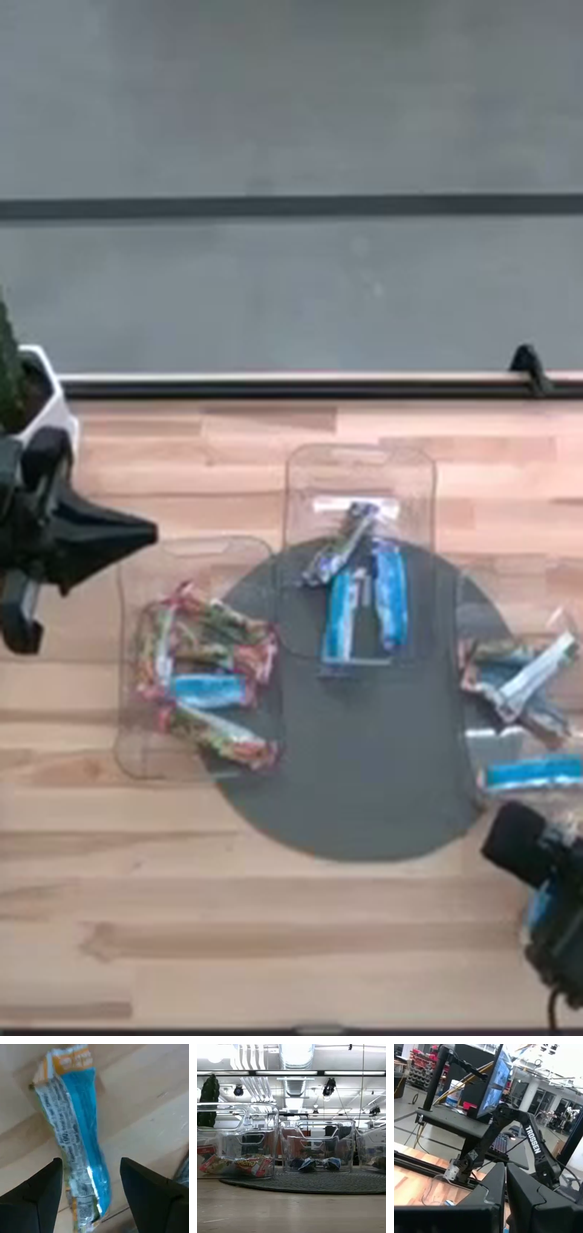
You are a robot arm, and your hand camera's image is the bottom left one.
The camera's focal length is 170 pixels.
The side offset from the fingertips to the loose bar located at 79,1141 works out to 10 mm left.
